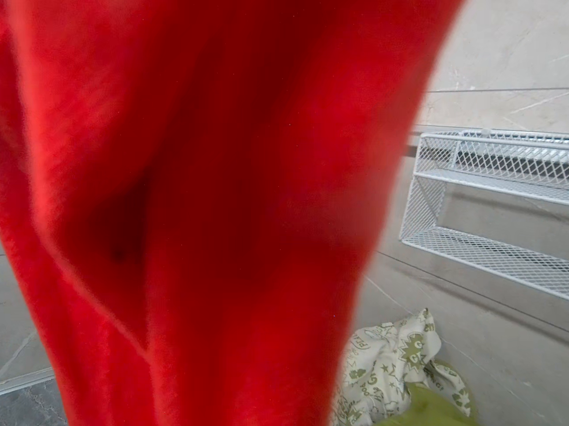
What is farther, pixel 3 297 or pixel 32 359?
pixel 32 359

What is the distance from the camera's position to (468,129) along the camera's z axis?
1.526 feet

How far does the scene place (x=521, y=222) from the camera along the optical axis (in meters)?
0.441

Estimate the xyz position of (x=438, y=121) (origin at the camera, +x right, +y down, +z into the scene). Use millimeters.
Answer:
(225, -127, 506)

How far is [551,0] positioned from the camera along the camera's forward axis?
1.380ft

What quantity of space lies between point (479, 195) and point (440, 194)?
0.047 m

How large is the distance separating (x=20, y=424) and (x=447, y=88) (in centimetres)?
75.7

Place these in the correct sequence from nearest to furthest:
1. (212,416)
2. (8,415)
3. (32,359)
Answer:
(212,416) < (8,415) < (32,359)

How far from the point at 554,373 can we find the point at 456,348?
0.102 m

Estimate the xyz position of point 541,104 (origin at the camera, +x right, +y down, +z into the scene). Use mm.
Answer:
(303, -120, 428)

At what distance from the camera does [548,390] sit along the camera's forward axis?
1.398 feet

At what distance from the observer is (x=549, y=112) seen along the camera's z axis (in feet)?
1.389

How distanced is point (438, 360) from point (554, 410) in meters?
0.125

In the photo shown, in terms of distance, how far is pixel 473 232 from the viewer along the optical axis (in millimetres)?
475

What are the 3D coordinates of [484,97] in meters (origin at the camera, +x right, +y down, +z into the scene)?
(0.263, -0.145, 0.467)

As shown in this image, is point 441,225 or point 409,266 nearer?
point 441,225

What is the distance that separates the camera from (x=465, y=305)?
0.487 m

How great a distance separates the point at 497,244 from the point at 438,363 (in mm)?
190

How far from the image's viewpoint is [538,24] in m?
0.428

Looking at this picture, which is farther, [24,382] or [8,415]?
[24,382]

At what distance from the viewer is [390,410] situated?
41.0cm

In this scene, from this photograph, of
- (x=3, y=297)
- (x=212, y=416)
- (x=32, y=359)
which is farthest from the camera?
(x=32, y=359)

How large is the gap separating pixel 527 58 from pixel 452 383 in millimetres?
415
